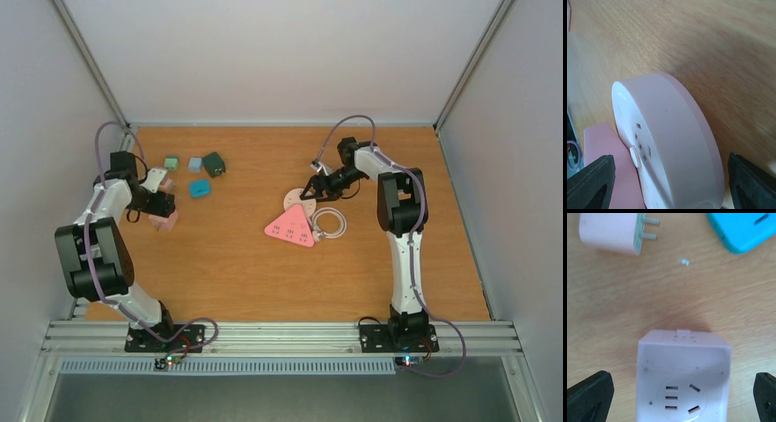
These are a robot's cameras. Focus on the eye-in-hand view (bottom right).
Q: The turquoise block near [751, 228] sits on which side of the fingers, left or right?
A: Right.
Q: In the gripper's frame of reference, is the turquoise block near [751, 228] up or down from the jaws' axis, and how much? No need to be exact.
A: Up 76 millimeters.
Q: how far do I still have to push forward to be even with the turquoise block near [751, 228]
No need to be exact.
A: 93 millimeters.
